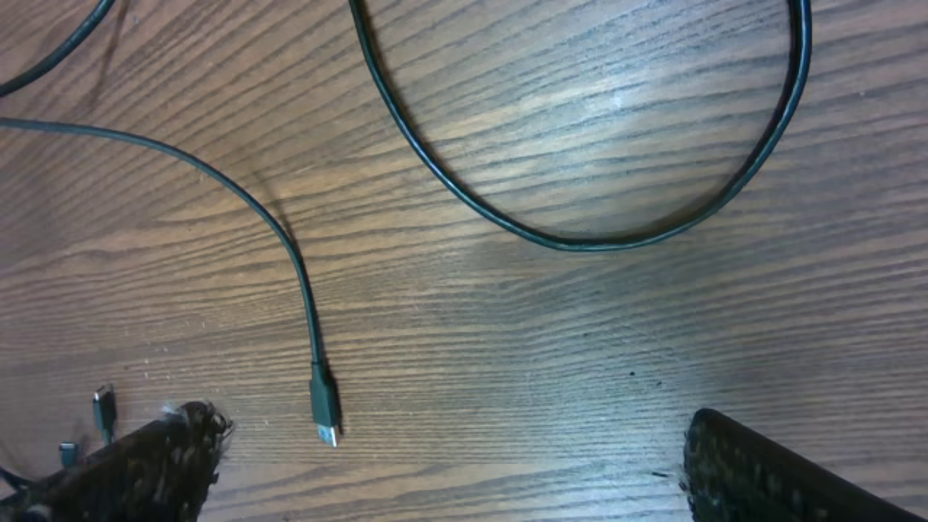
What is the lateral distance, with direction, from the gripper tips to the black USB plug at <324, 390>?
left by 7.4 centimeters
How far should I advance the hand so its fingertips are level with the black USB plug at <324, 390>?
about 12.9 centimeters
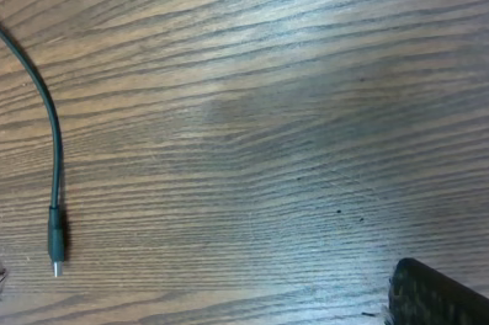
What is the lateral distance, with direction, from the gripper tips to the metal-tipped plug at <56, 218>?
left by 9.2 centimeters
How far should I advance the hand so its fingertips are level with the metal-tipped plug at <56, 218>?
about 13.6 centimeters
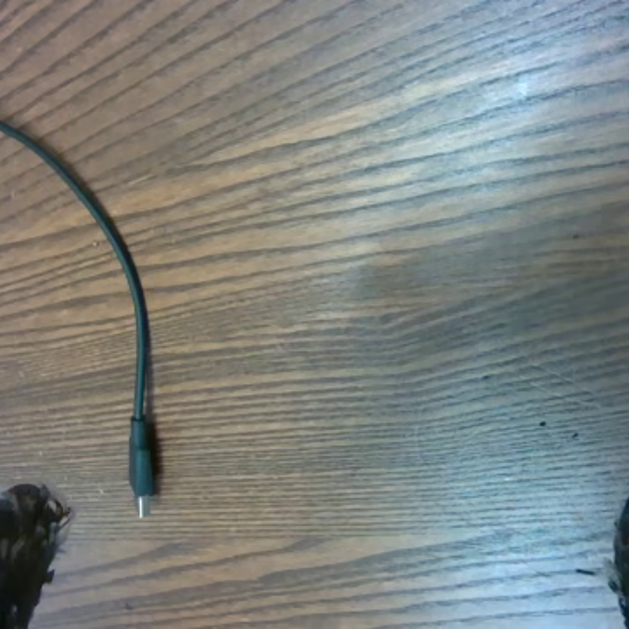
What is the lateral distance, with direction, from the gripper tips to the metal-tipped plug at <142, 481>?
left by 9.3 centimeters
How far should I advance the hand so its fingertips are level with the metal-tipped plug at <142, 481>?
about 13.1 centimeters
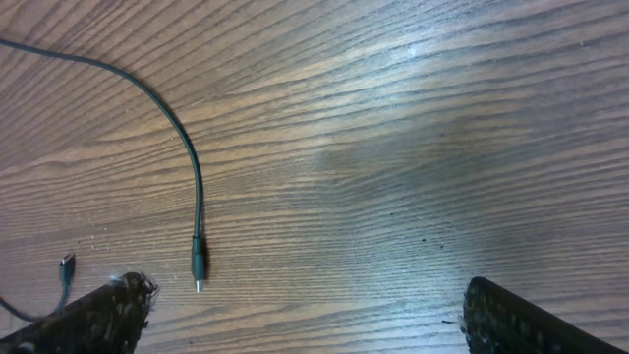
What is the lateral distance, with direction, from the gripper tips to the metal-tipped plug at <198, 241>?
left by 9.2 centimeters
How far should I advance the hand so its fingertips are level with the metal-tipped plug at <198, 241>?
about 13.7 centimeters
